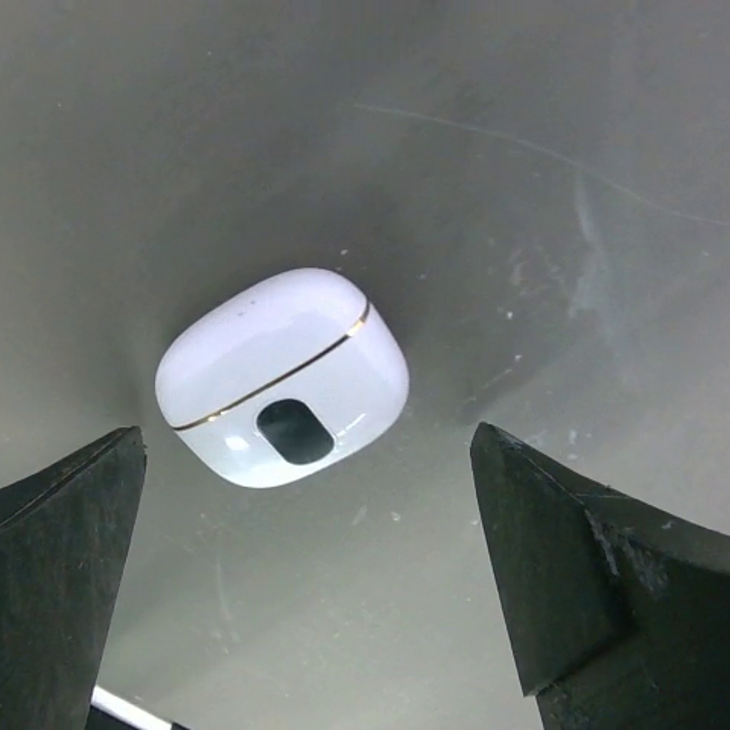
How far do the arm's fingertips sit from the charging case located at (x=288, y=379)? Round it. Tell me briefly.
My estimate: 3 cm.
